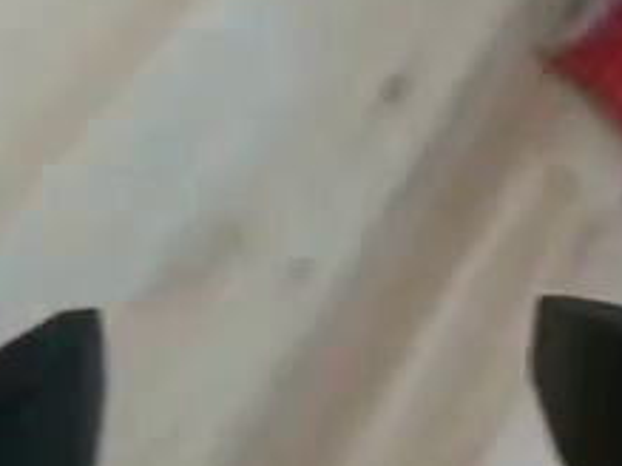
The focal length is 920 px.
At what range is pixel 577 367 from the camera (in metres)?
0.10

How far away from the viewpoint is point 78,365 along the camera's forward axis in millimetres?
97

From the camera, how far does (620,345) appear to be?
8.7 centimetres

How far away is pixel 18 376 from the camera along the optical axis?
8.4 centimetres

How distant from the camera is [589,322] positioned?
93 mm

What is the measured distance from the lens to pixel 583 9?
36.4cm

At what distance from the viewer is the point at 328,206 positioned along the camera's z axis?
0.991 feet

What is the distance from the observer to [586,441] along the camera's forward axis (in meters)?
0.10
